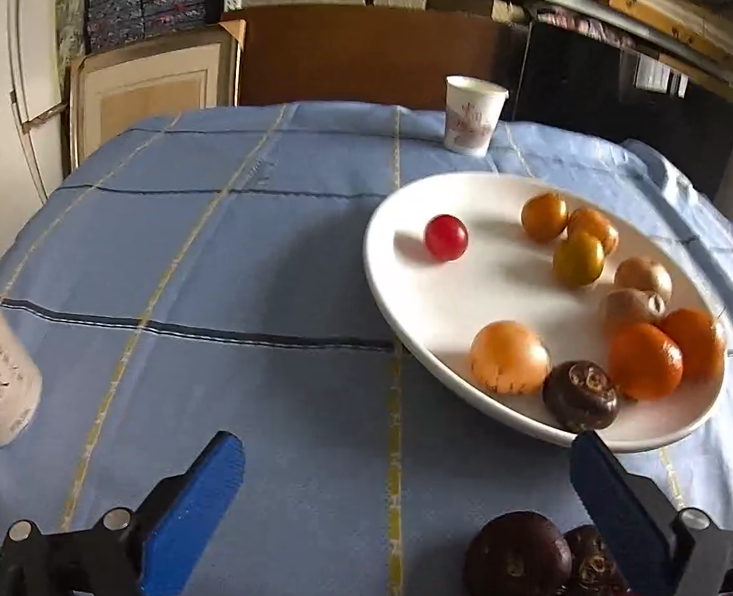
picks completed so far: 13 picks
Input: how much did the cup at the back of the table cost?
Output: Can't tell from a photo.
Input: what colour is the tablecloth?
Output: The tablecloth is mostly blue, with yellow and dark stripes.
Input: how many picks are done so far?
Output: 13 picks
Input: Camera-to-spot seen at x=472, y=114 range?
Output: ~40.4 centimeters
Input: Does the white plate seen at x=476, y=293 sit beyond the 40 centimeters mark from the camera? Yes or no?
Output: no
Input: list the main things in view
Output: I can see a plate of assorted round fruit, a cup, dark round fruits on the table, a picture frame and gripper fingers.
